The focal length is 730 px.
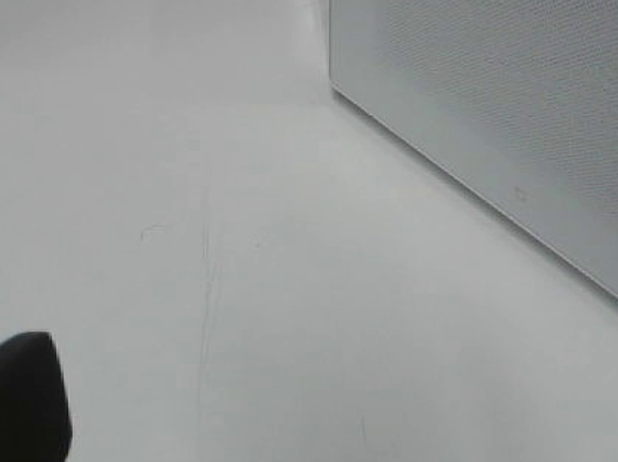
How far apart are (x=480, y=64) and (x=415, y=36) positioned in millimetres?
51

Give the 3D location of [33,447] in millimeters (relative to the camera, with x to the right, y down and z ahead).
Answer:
(-40, 32, 114)

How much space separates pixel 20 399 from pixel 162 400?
0.303 meters

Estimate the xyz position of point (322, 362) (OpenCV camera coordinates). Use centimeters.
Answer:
(0.8, 7.3, 41.4)

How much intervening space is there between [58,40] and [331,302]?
33.4 centimetres

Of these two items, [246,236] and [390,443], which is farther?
[246,236]

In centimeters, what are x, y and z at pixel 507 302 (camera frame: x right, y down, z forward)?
(11.9, 4.3, 43.5)

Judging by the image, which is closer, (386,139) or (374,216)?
(374,216)

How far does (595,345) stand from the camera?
1.362 feet

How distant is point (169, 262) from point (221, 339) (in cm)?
6.6

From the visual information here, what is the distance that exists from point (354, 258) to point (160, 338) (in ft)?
0.408

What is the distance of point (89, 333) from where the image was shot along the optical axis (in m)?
0.431

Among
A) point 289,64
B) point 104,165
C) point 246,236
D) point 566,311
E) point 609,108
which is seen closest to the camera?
point 609,108

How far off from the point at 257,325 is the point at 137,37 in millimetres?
296

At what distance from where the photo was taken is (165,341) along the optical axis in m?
0.426

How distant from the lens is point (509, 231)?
0.469 m

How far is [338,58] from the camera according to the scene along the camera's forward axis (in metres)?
0.516

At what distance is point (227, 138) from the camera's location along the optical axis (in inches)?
20.79

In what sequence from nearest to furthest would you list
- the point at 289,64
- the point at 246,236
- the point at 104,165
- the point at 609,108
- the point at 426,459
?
the point at 609,108, the point at 426,459, the point at 246,236, the point at 104,165, the point at 289,64

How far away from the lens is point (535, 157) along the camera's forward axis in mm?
410

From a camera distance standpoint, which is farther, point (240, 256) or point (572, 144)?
point (240, 256)

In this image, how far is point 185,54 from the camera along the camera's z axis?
1.933 feet

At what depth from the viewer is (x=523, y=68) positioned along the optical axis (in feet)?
1.246
